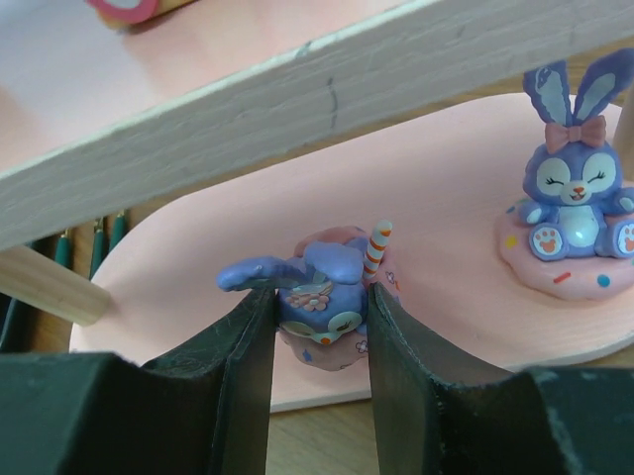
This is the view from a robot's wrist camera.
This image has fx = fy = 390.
How much greater is the camera distance to point (326, 353) than to point (318, 56)? Reply in plain English.

The extra depth of point (326, 353) over point (318, 56) is 99 mm.

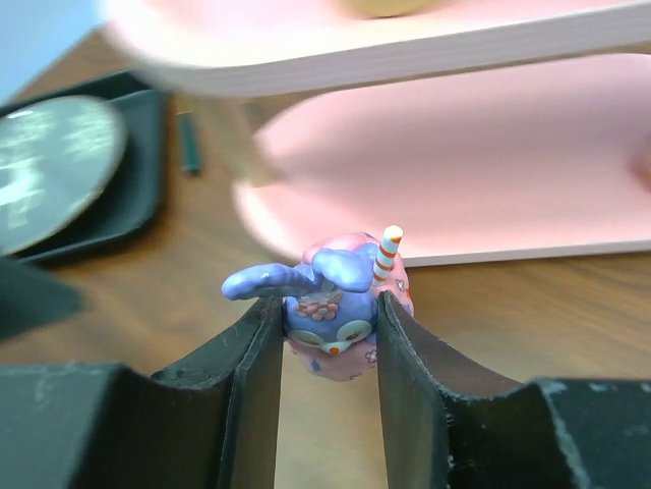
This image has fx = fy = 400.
How much greater is the camera distance to point (146, 151) than to point (465, 184)? Reply in plain English.

The extra depth of point (146, 151) over point (465, 184) is 120 mm.

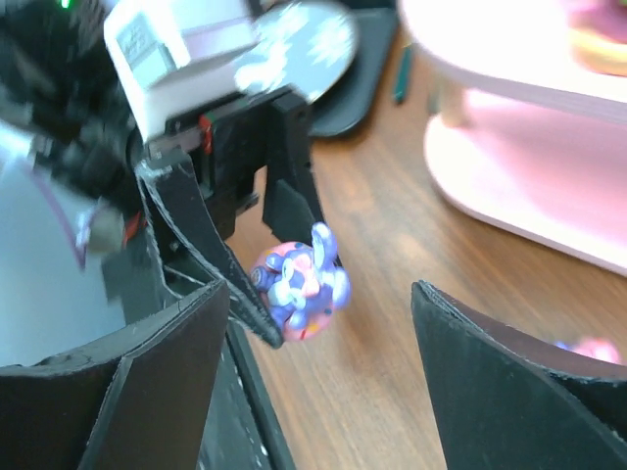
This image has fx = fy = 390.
How much greater is the camera distance to point (66, 316) than to point (550, 382)? Reply in plain English.

The extra depth of point (66, 316) over point (550, 382) is 424 mm.

